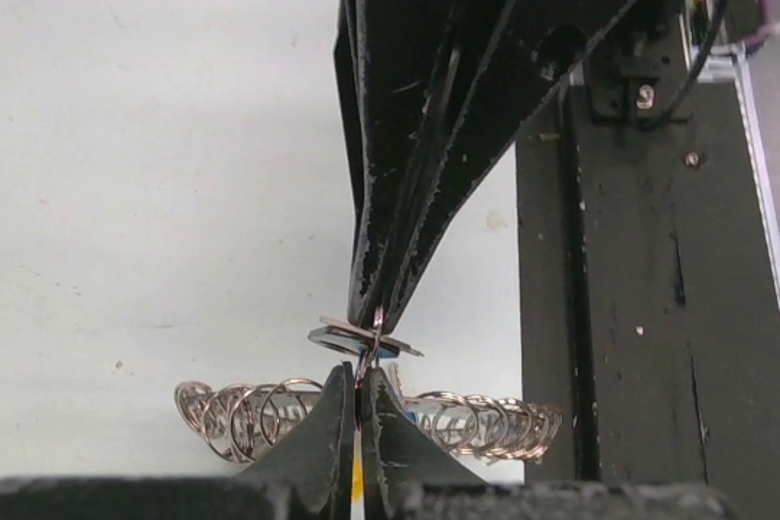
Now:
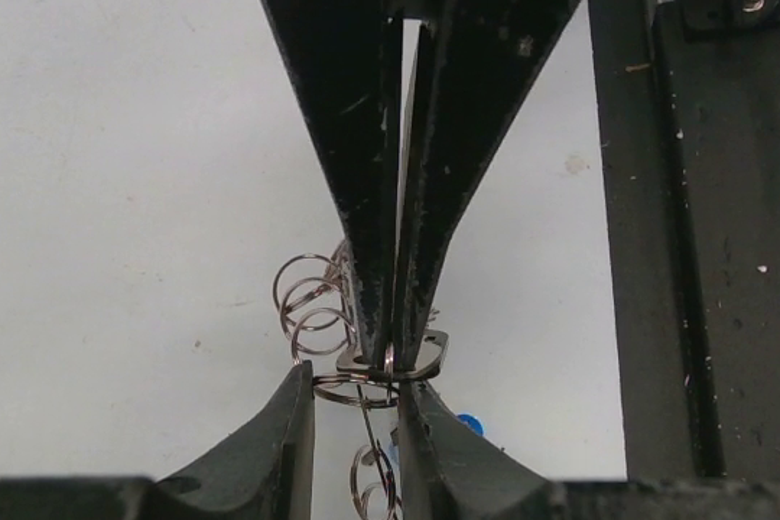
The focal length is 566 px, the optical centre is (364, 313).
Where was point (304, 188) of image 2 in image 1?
[237, 213]
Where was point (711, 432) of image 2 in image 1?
[593, 469]
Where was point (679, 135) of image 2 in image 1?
[582, 205]
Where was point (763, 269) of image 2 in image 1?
[640, 331]
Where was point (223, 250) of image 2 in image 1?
[149, 268]
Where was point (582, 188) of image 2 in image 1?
[499, 243]
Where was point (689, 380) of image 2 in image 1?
[577, 421]
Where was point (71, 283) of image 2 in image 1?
out of view
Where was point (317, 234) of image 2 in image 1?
[249, 261]
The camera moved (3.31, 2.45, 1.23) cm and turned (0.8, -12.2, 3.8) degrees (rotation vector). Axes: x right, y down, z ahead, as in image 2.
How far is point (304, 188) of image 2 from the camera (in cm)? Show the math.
Match in image 1: (237, 213)
Lens distortion: small
Corrected for the turn = (237, 213) rotated by (-0.8, 12.2, -3.8) degrees = (354, 228)
Shift in x = 354 - 304 = 50 px
Pixels from centre = 354 - 364 = -10 px
Depth = (focal length × move right - pixels from centre × move ahead) / shift = (566 × 3.31 - (-10) × 1.23) / 50 = (1873.46 - (-12.3)) / 50 = 1885.76 / 50 = 37.7 cm
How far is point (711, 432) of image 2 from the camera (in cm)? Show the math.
Match in image 1: (593, 469)
Lens distortion: small
Corrected for the turn = (593, 469) rotated by (-0.8, 12.2, -3.8) degrees = (762, 476)
Shift in x = 762 - 711 = 51 px
Pixels from centre = 762 - 364 = 398 px
Depth = (focal length × move right - pixels from centre × move ahead) / shift = (566 × 3.31 - 398 × 1.23) / 51 = (1873.46 - 489.54) / 51 = 1383.92 / 51 = 27.1 cm
